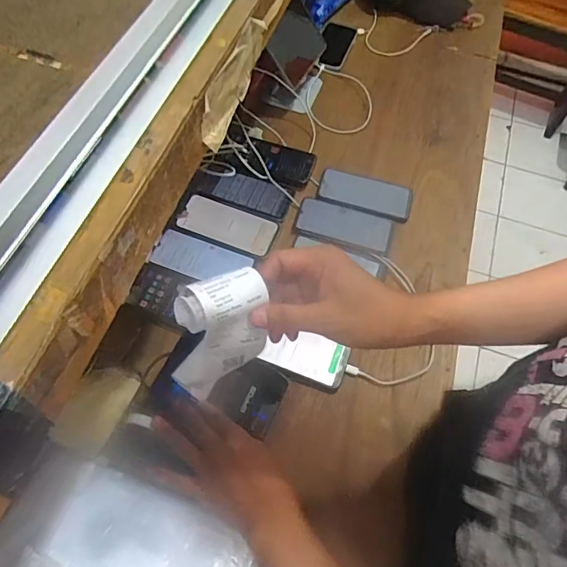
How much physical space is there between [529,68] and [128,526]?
2.397 m

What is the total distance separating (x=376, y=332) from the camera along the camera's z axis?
36.2 centimetres

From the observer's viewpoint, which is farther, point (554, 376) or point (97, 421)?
point (97, 421)

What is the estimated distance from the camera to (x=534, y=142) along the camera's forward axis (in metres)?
1.994

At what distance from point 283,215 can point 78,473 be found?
1.583ft

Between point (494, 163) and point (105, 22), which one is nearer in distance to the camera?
point (105, 22)

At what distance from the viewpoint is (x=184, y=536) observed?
21.39 inches

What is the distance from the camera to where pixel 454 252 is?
777 millimetres

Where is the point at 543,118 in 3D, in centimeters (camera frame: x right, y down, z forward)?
(112.9, -71.7, 201.9)

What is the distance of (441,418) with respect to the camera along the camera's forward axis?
0.557 metres

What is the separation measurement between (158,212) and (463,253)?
576 millimetres

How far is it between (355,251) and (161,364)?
0.358 meters

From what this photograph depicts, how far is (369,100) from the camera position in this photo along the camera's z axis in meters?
0.947

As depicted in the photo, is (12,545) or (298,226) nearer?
(12,545)

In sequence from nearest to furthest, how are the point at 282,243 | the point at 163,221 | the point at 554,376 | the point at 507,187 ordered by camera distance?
the point at 554,376, the point at 163,221, the point at 282,243, the point at 507,187

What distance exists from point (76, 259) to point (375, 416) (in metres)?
0.493

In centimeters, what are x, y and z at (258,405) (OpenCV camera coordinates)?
(-3.2, 16.0, 60.8)

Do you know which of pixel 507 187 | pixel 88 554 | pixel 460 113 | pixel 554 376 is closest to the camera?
pixel 554 376

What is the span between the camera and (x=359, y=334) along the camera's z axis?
36.2cm

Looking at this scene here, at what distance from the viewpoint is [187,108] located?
35.9cm

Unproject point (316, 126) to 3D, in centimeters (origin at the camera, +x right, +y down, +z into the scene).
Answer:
(6.6, -31.3, 92.5)

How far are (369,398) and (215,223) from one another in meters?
0.372

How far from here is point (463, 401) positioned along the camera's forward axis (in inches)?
21.82
